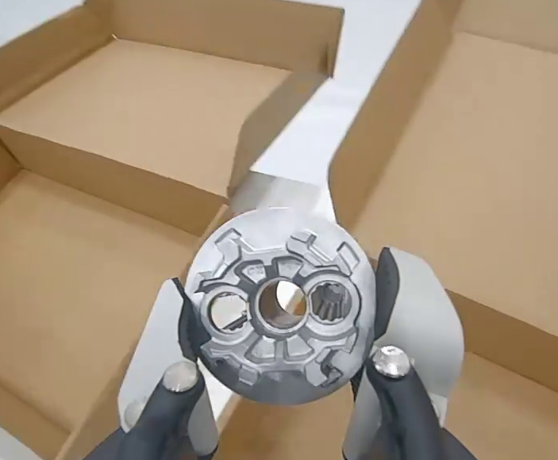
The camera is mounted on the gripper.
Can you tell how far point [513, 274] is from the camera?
It's 0.222 meters away.

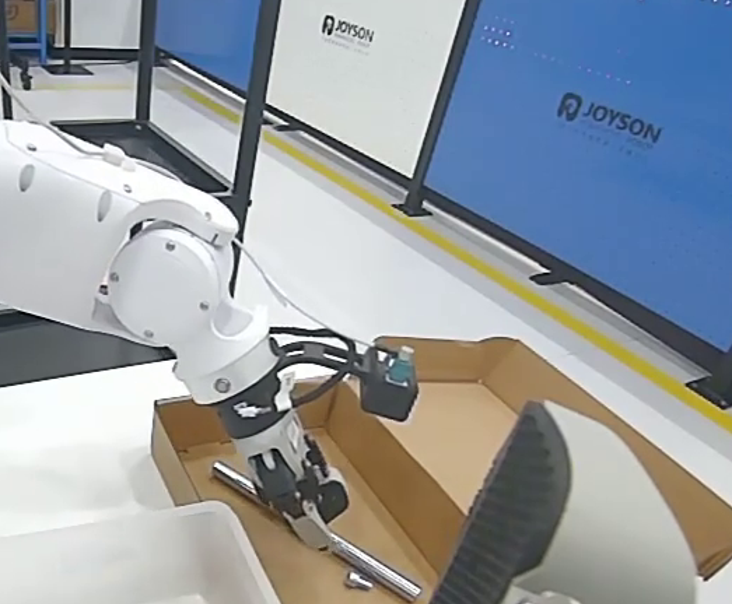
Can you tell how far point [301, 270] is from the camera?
It's 2.139 meters away.

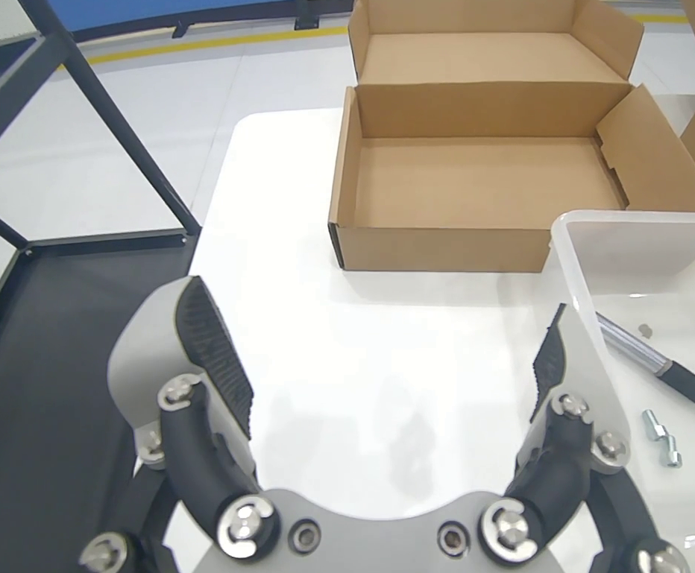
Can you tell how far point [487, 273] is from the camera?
It's 0.329 meters away.

